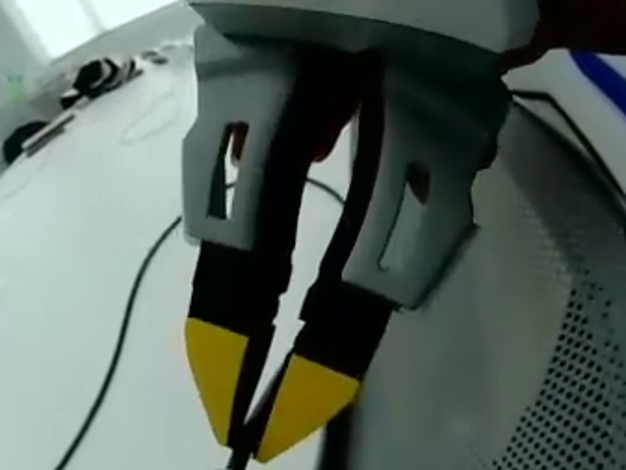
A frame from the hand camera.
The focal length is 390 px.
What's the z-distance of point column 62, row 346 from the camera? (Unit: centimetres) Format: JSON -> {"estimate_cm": 39.9}
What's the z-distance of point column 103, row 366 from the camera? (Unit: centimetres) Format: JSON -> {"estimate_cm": 36.5}
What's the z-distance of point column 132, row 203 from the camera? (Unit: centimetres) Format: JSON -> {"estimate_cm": 60.2}
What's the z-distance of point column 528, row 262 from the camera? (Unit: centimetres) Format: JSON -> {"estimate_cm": 36.6}
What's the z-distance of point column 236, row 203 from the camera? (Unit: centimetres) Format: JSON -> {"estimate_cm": 10.2}
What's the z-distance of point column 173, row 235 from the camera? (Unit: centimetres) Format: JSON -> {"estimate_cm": 50.8}
